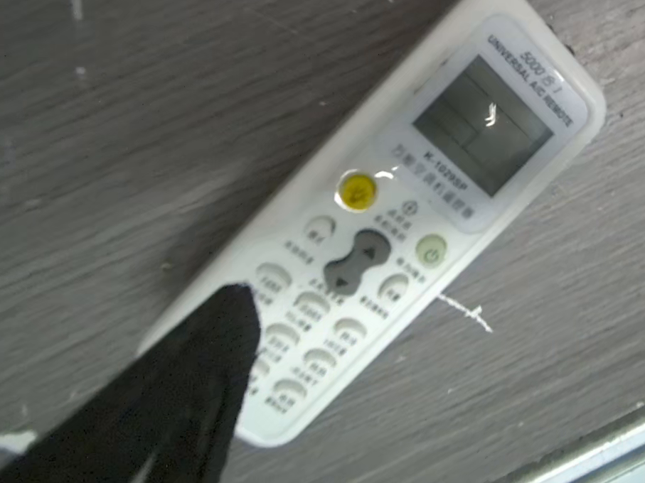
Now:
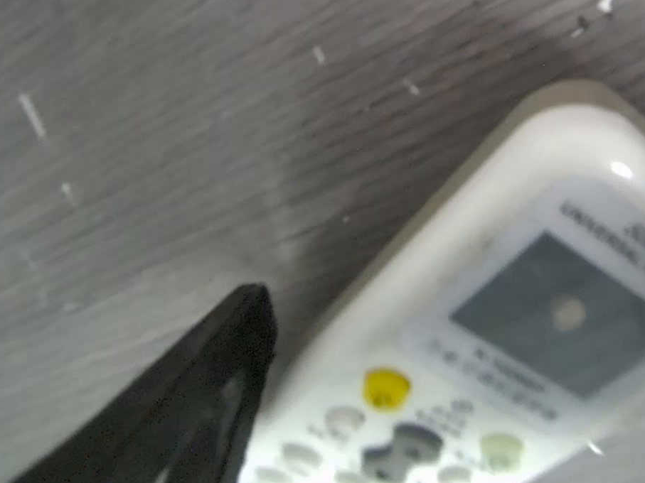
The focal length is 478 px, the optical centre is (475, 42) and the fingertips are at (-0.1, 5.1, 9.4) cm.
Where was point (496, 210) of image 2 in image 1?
[451, 39]
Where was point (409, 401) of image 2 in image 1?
[373, 204]
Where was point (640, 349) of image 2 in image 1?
[526, 150]
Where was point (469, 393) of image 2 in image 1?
[416, 193]
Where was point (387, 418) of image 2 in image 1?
[353, 224]
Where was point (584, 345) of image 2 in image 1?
[493, 149]
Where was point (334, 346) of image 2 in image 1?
[325, 158]
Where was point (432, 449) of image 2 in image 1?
[383, 250]
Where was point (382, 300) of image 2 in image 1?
[370, 112]
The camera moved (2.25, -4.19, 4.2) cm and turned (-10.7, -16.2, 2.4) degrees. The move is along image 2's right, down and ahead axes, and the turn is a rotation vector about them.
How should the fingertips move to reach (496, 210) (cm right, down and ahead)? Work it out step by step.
Same point in image 1: (451, 39)
Lens distortion: small
Without the rotation = (451, 39) rotated by (10.7, 16.2, -2.4) degrees = (587, -55)
Shift in y = -55 - 210 = -265 px
Pixels from centre = -55 - 42 = -97 px
Depth = (focal length · move down - pixels from centre · move ahead) / shift = (478 · (-4.19) - (-97) · 4.2) / (-265) = (-2002.82 - (-407.4)) / (-265) = -1595.42 / (-265) = 6.0 cm
Right of the camera = (x - centre x) · depth / focal length = (496 - 475) · 6.0 / 478 = 0.3 cm
Down from the camera = (y - centre y) · depth / focal length = (210 - 42) · 6.0 / 478 = 2.1 cm
Offset = (right, down, depth) - fingertips = (0.3, 2.1, 6.0) - (-0.1, 5.1, 9.4) = (0.4, -3.0, -3.4) cm
Between the fingers? no
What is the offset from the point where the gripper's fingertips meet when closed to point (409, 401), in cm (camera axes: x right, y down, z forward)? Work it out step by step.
Same point in image 1: (373, 204)
Lens distortion: small
Without the rotation = (373, 204) rotated by (10.7, 16.2, -2.4) degrees = (516, 108)
Shift in y = 108 - 401 = -293 px
Pixels from centre = 108 - 42 = 66 px
Depth = (focal length · move down - pixels from centre · move ahead) / shift = (478 · (-4.19) - 66 · 4.2) / (-293) = (-2002.82 - 277.2) / (-293) = -2280.02 / (-293) = 7.8 cm
Right of the camera ≈ -1.1 cm
Down from the camera ≈ 5.5 cm
Offset = (right, down, depth) - fingertips = (-1.1, 5.5, 7.8) - (-0.1, 5.1, 9.4) = (-1.0, 0.4, -1.6) cm
Between the fingers? yes
